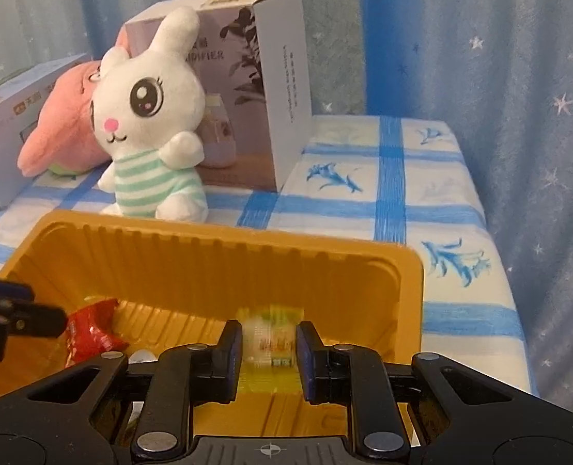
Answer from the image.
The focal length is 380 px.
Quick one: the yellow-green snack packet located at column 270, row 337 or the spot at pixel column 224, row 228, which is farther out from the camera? the spot at pixel column 224, row 228
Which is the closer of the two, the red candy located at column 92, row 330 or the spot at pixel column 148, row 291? the red candy located at column 92, row 330
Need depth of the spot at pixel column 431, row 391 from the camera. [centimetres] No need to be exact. 7 centimetres
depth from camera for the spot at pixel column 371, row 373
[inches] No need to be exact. 3 inches
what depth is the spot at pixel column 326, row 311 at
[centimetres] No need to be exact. 23 centimetres
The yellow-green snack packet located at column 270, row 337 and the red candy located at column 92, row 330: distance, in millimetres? 150 millimetres
